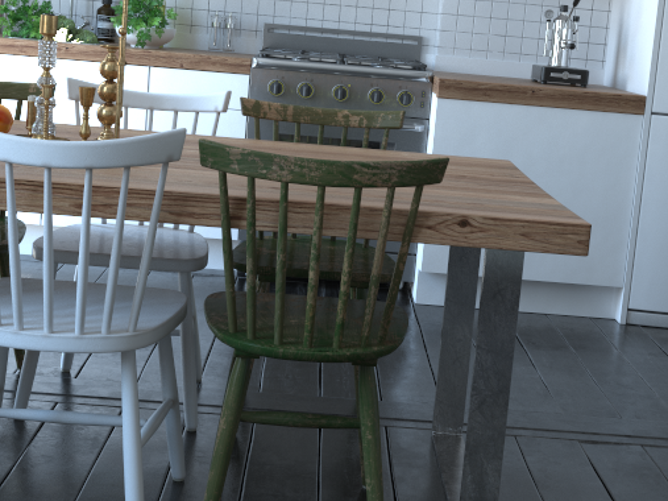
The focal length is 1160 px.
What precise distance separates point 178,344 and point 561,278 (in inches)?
60.9

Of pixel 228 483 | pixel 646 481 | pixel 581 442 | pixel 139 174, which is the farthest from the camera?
pixel 581 442

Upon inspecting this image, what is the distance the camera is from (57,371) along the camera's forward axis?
3.37 metres

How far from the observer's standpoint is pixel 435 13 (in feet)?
16.6

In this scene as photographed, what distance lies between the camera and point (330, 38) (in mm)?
5048

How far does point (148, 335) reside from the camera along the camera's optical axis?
226 centimetres

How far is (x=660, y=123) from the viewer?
4.30m

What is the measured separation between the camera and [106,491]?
8.49ft

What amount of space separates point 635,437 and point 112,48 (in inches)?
68.4

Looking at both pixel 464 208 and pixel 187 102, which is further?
pixel 187 102

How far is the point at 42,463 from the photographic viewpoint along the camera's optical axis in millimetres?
2711

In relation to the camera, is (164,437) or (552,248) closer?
(552,248)

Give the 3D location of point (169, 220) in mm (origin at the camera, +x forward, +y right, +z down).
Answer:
(2198, -311, -57)

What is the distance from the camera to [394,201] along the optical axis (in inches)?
90.8

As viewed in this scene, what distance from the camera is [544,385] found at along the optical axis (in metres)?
3.62

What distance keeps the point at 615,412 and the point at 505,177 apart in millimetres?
935

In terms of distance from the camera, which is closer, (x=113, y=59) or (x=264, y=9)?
(x=113, y=59)

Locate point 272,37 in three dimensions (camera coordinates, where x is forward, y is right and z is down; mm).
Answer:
(5044, -271, -932)

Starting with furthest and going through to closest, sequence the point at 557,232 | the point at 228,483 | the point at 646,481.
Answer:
1. the point at 646,481
2. the point at 228,483
3. the point at 557,232

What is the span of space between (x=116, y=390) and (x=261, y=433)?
1.54ft

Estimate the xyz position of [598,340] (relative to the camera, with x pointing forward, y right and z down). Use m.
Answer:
(4.18, 0.95, 0.32)

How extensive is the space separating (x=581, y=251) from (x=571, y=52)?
2914 mm

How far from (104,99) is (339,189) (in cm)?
68
